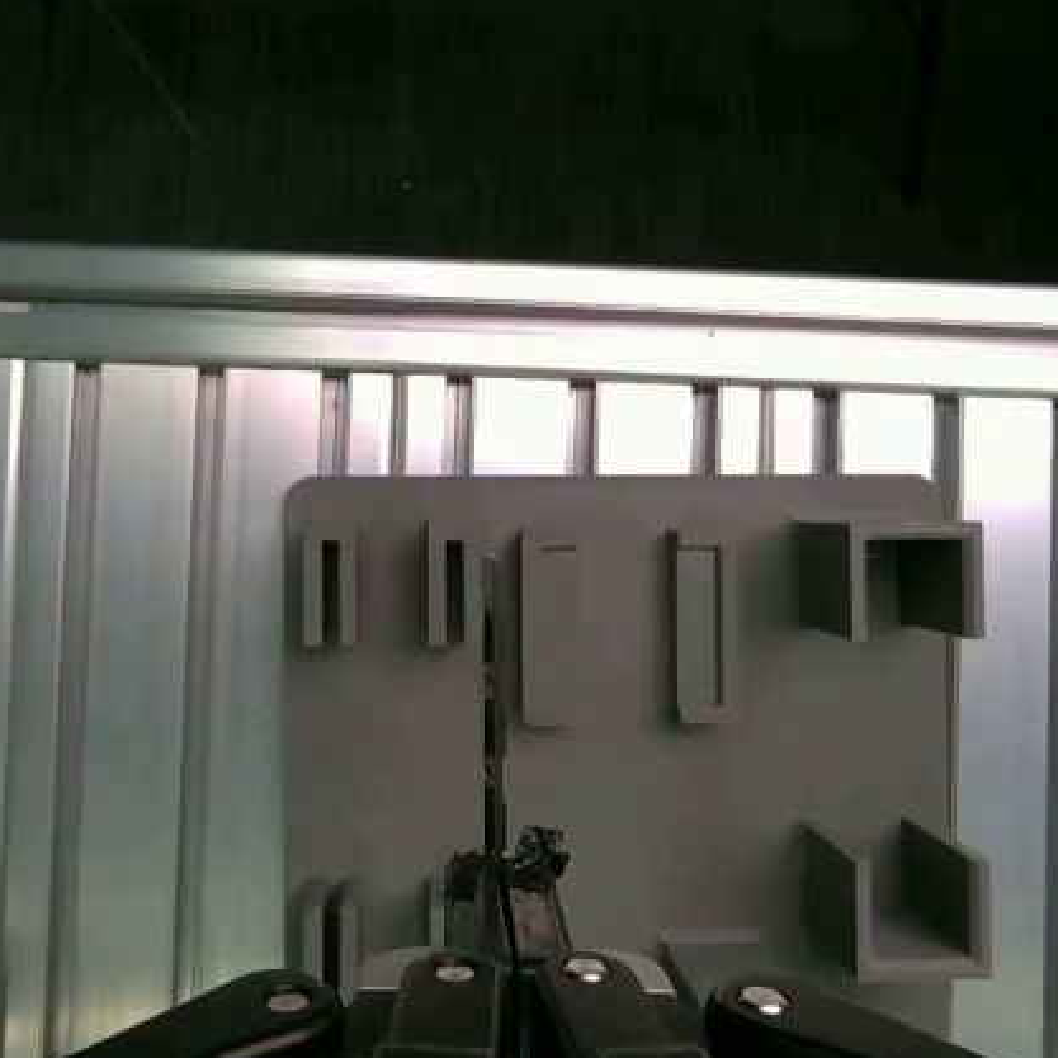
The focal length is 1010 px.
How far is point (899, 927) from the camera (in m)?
0.293
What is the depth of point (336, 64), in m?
1.104
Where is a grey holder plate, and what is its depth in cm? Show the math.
Position in the image: (729, 650)
Endpoints: (287, 752), (952, 752)
Size in pixels = 952 - 287 = 665 px
Real size ≈ 20.9 cm
Depth = focal length × real size / size in pixels = 1010 × 20.9 / 665 = 31.7 cm
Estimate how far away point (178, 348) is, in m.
0.318
